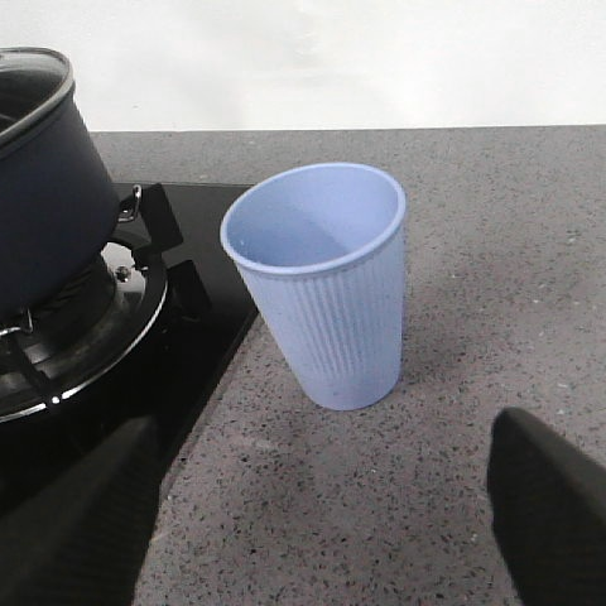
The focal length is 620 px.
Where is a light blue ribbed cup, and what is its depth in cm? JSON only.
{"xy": [323, 283], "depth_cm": 24.5}
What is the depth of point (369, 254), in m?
0.243
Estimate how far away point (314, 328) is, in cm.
26.7
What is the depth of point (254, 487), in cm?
29.7
